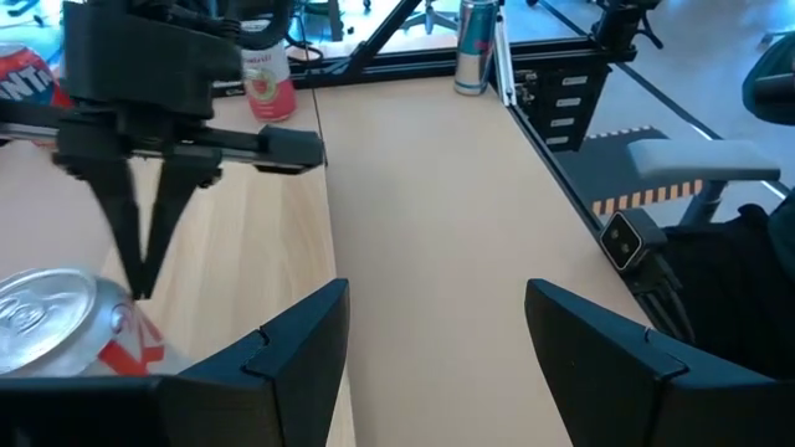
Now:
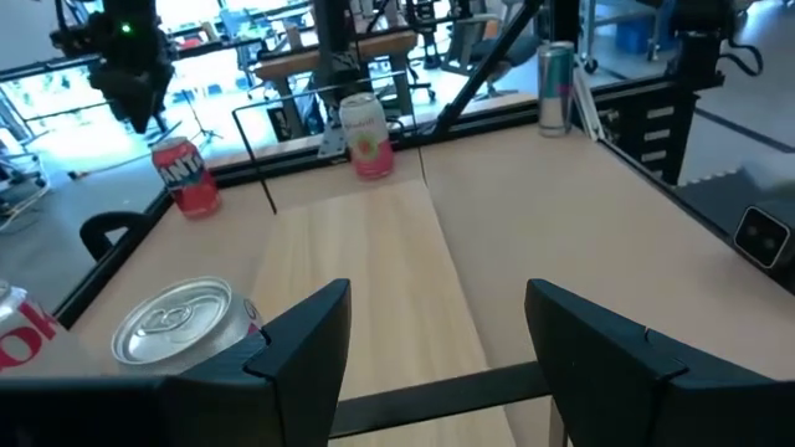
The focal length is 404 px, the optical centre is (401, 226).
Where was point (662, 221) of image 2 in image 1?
[547, 208]
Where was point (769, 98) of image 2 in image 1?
[679, 61]
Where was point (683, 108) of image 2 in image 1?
[596, 79]
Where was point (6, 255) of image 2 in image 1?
out of view
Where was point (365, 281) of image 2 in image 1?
[237, 265]
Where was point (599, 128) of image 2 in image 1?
[512, 92]
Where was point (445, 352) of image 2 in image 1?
hidden
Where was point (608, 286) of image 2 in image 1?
[483, 274]
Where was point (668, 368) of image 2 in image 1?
on the gripper
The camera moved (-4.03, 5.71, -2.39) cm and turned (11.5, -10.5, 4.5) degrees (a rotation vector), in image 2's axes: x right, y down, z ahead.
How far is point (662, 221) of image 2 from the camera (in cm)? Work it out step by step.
Match in image 1: (547, 208)
Lens distortion: small
With the camera's turn undone = (547, 208) rotated by (-11.5, 10.5, -4.5) degrees = (641, 276)
Shift in y = 276 - 221 = 55 px
Pixels from centre = 276 - 226 = 50 px
Depth = (focal length * move down - pixels from centre * move ahead) / shift = (404 * 5.71 - 50 * (-2.39)) / 55 = (2306.84 - (-119.5)) / 55 = 2426.34 / 55 = 44.1 cm
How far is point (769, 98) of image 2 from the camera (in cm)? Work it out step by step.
Match in image 1: (679, 61)
Lens distortion: small
With the camera's turn undone = (679, 61) rotated by (-11.5, 10.5, -4.5) degrees = (766, 107)
Shift in y = 107 - 98 = 9 px, too small to triangulate
Depth by eye ≈ 283.0 cm
